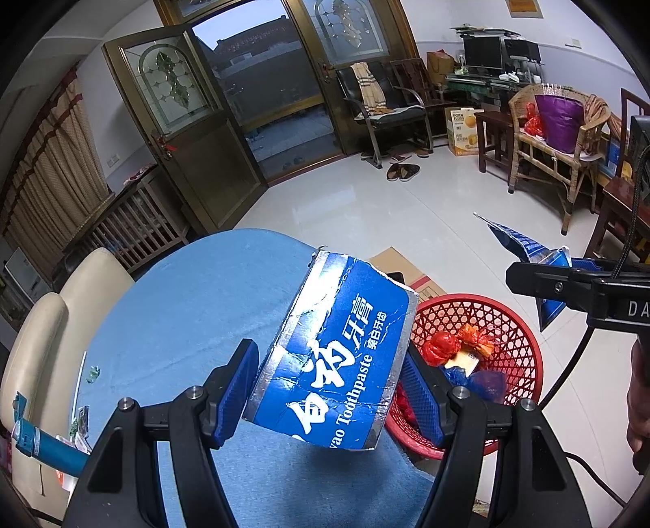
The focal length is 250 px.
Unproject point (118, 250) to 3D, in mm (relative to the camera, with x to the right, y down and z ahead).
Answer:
(-2068, -277, 1866)

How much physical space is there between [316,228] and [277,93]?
169.5 cm

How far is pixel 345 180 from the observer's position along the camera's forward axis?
214.0cm

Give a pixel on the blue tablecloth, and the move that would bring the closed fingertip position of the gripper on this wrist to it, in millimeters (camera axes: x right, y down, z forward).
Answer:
[183,316], offset (-310, 50, 353)

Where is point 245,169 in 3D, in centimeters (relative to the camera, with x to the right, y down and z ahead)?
(-79.5, -110.1, 227.9)

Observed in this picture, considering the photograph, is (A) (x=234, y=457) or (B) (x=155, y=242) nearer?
(A) (x=234, y=457)

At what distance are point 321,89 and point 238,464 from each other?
2.84 metres

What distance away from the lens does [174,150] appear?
1472 mm

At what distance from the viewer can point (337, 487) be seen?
0.645ft

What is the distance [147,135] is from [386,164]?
2.08m

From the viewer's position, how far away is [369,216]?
5.343 feet

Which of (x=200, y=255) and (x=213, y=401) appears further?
(x=200, y=255)

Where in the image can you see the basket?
(512,325)

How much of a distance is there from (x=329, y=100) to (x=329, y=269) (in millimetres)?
2714

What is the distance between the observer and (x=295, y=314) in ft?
0.32

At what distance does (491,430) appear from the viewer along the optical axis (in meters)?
0.06

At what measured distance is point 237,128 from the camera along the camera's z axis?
6.738 ft

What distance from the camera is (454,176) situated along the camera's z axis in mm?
1661

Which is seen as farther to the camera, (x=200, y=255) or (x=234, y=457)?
(x=200, y=255)
